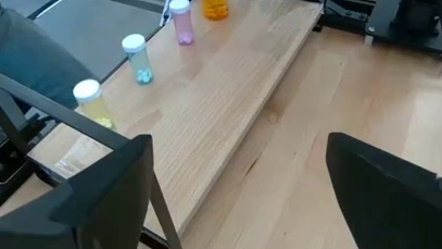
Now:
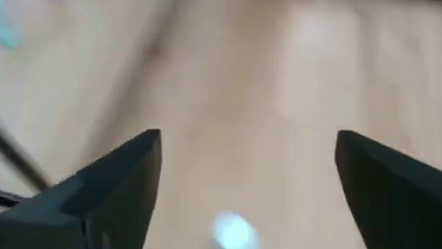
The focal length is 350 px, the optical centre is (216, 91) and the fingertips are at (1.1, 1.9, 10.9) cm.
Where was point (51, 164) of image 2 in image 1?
[175, 196]
